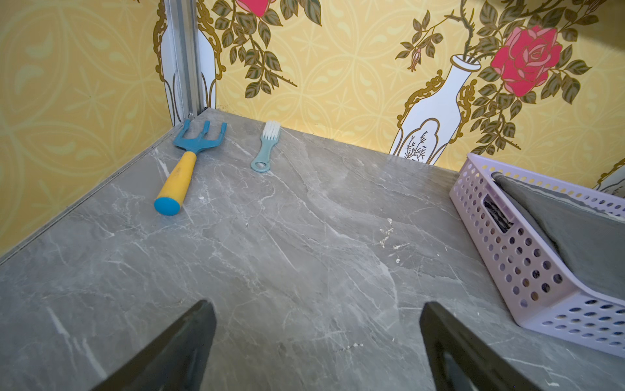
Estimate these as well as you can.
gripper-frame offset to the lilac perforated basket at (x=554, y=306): 23.0 centimeters to the right, 9.9 centimeters down, 7.6 centimeters forward
